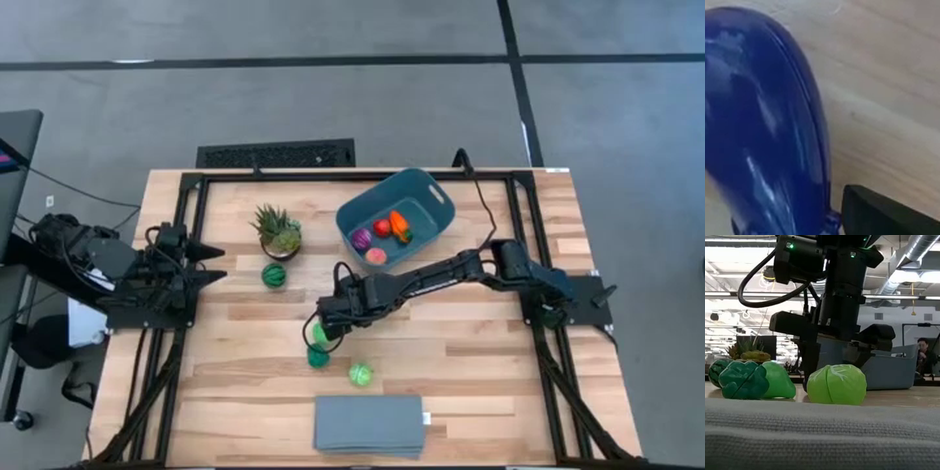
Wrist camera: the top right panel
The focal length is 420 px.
the surface at (883, 82) compared to the purple eggplant toy near (746, 147), nearer:
the purple eggplant toy near (746, 147)
closest between the surface at (864, 4) and the surface at (784, 70):
the surface at (784, 70)
camera-to-surface at (770, 179) distance:
0.086 meters
farther from viewpoint the surface at (793, 199) vs the surface at (870, 86):
the surface at (870, 86)
the surface at (836, 35) camera depth:
0.115 meters
distance the surface at (864, 4) to the purple eggplant toy near (746, 147):
0.054 meters
point-to-point distance the surface at (793, 199)–the surface at (883, 82):
0.046 meters
